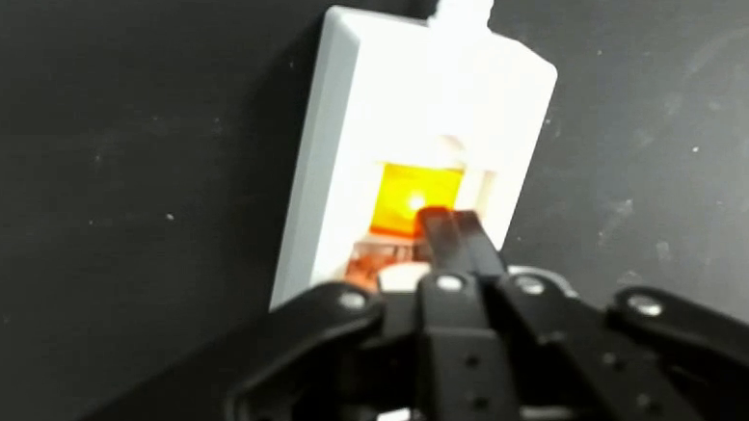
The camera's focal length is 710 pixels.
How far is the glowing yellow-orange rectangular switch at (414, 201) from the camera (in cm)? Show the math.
Physical size ≈ 1.9 cm
Edges: (376, 196), (451, 207)
Size in pixels = √((451 - 376)² + (207 - 196)²) = 76 px
Distance = focal length · physical size / size in pixels = 710 · 1.9 / 76 = 17.8 cm
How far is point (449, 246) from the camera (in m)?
0.146
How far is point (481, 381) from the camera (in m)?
0.093
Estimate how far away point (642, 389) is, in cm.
9.2
